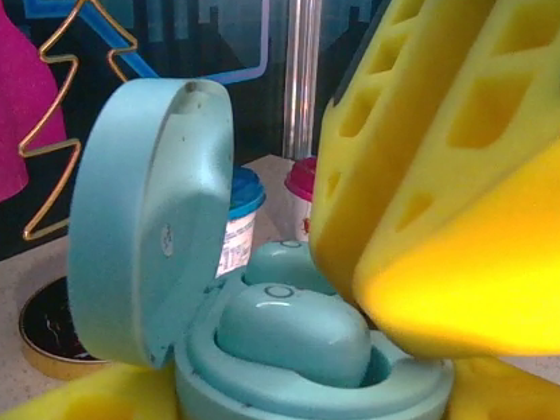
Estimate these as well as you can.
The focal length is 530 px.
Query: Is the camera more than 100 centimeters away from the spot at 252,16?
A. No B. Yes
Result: A. No
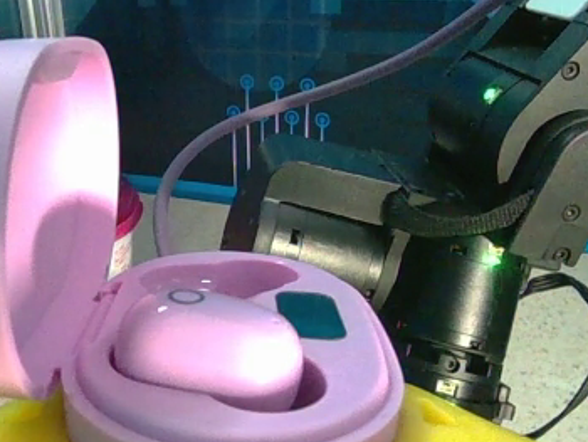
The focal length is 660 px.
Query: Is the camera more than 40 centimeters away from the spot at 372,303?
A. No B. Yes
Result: A. No
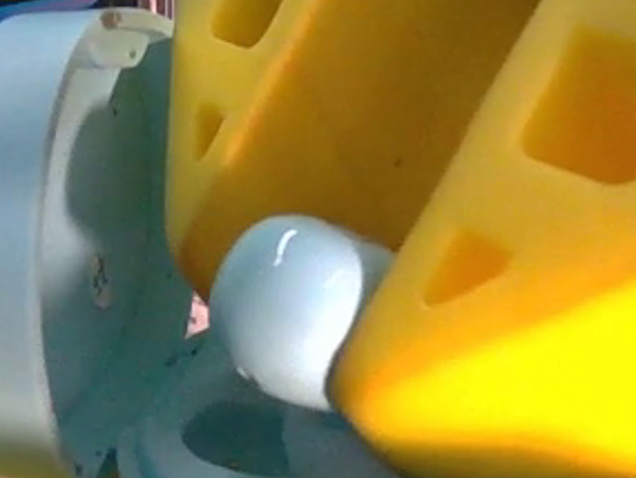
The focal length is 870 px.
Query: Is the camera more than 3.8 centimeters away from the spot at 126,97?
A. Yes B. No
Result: A. Yes
